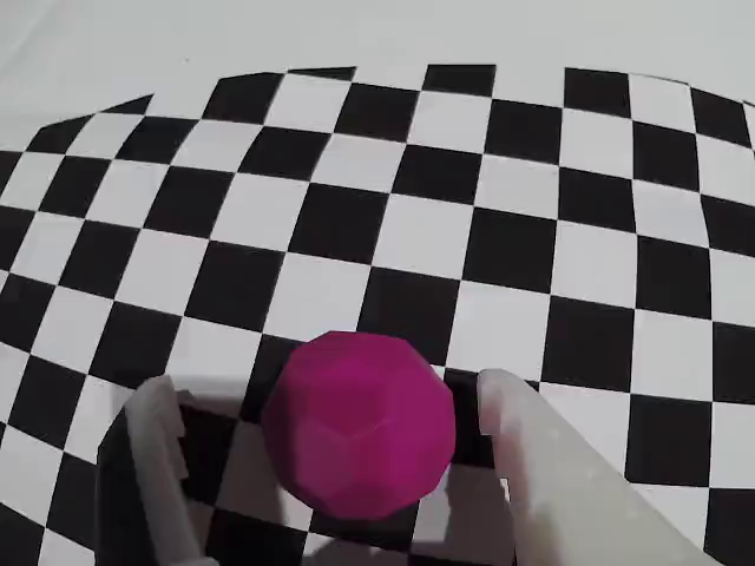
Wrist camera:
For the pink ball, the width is 3.1 centimeters.
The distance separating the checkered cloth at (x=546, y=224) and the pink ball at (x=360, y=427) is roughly 7.5 centimeters.
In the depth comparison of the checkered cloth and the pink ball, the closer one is the pink ball.
